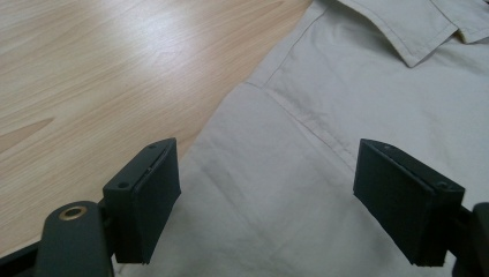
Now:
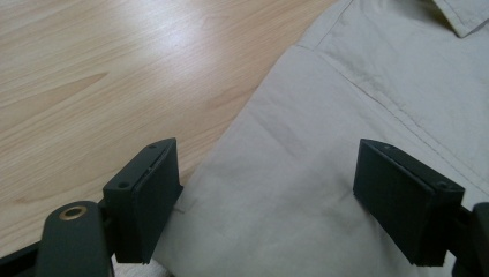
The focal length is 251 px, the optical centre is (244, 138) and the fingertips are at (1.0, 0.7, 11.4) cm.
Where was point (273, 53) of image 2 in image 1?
[223, 91]
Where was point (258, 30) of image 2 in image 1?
[211, 66]
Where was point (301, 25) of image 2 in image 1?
[253, 60]
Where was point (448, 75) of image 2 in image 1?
[395, 109]
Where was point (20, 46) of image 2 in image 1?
out of view
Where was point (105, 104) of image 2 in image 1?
[49, 153]
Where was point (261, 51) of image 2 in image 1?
[211, 89]
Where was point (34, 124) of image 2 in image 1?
out of view
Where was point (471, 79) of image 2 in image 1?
[417, 112]
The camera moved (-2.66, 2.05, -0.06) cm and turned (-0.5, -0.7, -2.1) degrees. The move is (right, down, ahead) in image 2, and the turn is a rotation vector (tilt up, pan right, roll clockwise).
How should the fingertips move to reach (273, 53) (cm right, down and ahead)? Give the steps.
Same point in image 1: (223, 91)
Lens distortion: small
Corrected for the turn = (223, 91) rotated by (0.5, 0.7, 2.1) degrees = (228, 88)
Disparity in x = 228 - 273 = -45 px
Pixels from centre = 228 - 244 = -16 px
Depth = (focal length · move right - pixels from centre · move ahead) / disparity = (251 · (-2.66) - (-16) · (-0.06)) / (-45) = (-667.66 - 0.96) / (-45) = -668.62 / (-45) = 14.9 cm
Right of the camera = (x - centre x) · depth / focal length = (273 - 244) · 14.9 / 251 = 1.7 cm
Down from the camera = (y - centre y) · depth / focal length = (53 - 138) · 14.9 / 251 = -5.0 cm
From the fingertips = (right, down, depth) - fingertips = (1.7, -5.0, 14.9) - (1.0, 0.7, 11.4) = (0.7, -5.7, 3.5) cm
Between the fingers? no
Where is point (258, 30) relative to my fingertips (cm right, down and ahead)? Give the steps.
Same point in image 1: (211, 66)
Lens distortion: small
Corrected for the turn = (211, 66) rotated by (0.5, 0.7, 2.1) degrees = (217, 63)
Disparity in x = 217 - 258 = -41 px
Pixels from centre = 217 - 244 = -27 px
Depth = (focal length · move right - pixels from centre · move ahead) / disparity = (251 · (-2.66) - (-27) · (-0.06)) / (-41) = (-667.66 - 1.62) / (-41) = -669.28 / (-41) = 16.3 cm
Right of the camera = (x - centre x) · depth / focal length = (258 - 244) · 16.3 / 251 = 0.9 cm
Down from the camera = (y - centre y) · depth / focal length = (30 - 138) · 16.3 / 251 = -7.0 cm
From the fingertips = (right, down, depth) - fingertips = (0.9, -7.0, 16.3) - (1.0, 0.7, 11.4) = (-0.1, -7.7, 4.9) cm
Between the fingers? no
